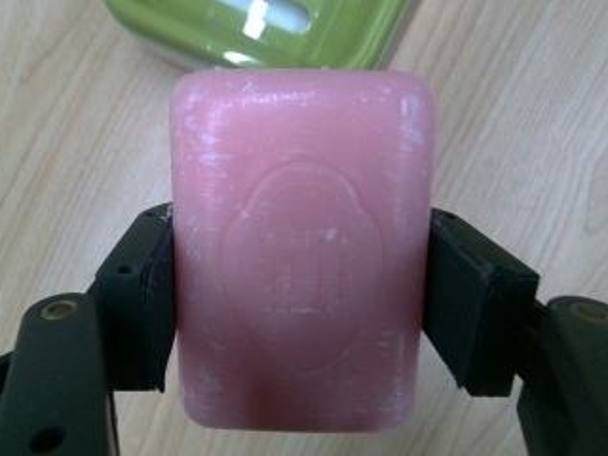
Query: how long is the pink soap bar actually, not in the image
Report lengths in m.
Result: 0.072
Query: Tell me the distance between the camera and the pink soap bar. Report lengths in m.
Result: 0.074
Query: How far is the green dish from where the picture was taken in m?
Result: 0.124
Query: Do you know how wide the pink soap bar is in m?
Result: 0.049
